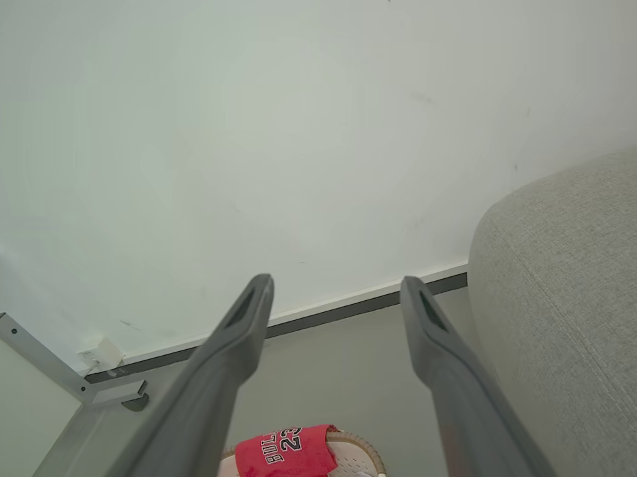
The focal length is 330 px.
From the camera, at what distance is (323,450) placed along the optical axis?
41.2cm

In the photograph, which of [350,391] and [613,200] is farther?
[350,391]

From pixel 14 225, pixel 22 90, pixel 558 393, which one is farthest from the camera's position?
pixel 14 225

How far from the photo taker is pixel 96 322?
0.93m

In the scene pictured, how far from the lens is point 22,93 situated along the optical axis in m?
0.63

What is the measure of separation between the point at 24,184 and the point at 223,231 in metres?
0.43

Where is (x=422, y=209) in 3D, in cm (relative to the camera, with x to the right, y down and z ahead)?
(21.4, -6.2, 66.5)

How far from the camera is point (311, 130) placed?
24.07 inches

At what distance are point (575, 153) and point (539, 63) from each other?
185 mm

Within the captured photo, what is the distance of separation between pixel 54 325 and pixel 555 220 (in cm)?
122.8

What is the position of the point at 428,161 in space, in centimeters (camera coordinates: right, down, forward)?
(20.9, -14.7, 61.6)

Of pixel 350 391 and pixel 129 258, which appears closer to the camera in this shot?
pixel 350 391

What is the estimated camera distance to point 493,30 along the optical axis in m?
0.50

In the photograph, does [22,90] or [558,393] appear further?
[22,90]

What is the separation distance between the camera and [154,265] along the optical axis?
31.65 inches

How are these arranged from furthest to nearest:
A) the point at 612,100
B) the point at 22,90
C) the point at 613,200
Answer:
the point at 22,90
the point at 612,100
the point at 613,200

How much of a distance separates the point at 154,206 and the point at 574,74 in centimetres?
82.9

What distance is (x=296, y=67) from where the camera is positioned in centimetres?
56.4

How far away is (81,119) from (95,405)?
72.0 cm

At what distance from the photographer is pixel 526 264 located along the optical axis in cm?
30.4

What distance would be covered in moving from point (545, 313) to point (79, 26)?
0.79m

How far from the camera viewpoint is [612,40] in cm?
48.5

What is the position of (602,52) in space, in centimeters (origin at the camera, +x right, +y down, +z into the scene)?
(46.1, -30.7, 49.5)
